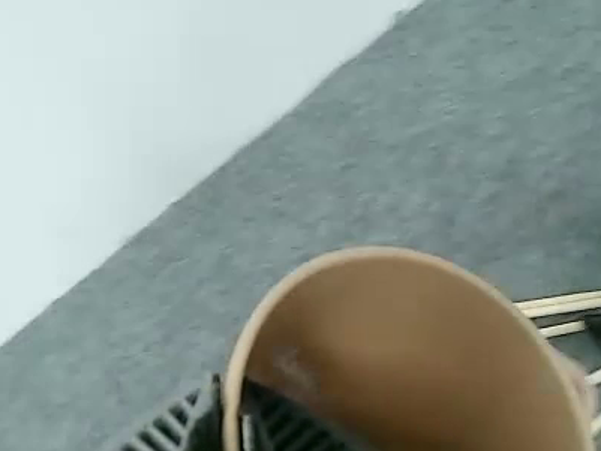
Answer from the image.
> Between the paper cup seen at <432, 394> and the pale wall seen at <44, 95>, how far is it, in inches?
approximately 16.8 inches
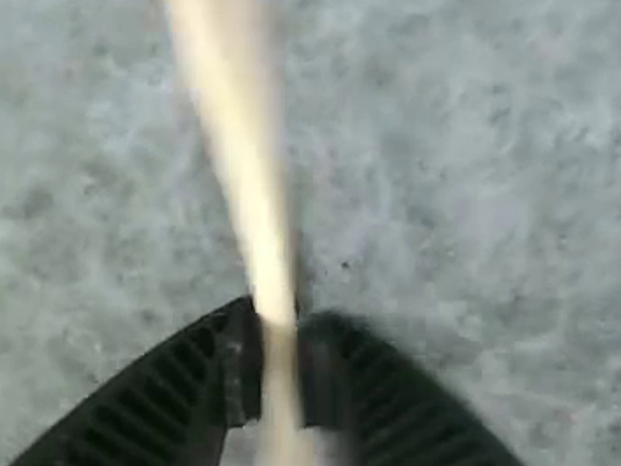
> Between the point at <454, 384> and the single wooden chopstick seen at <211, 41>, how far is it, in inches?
approximately 2.5 inches
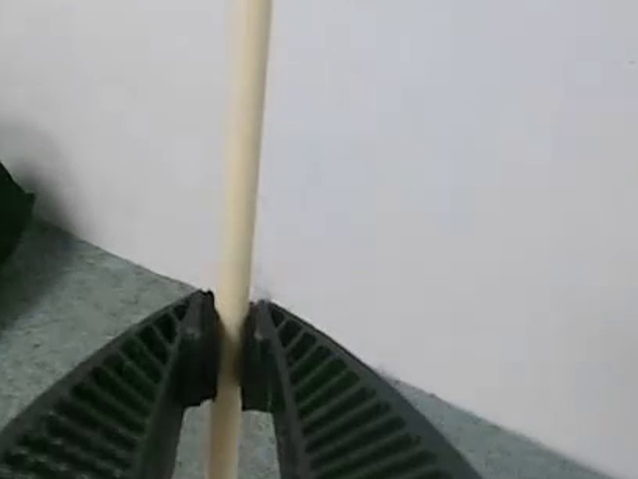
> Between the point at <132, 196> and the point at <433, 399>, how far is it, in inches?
approximately 13.3 inches
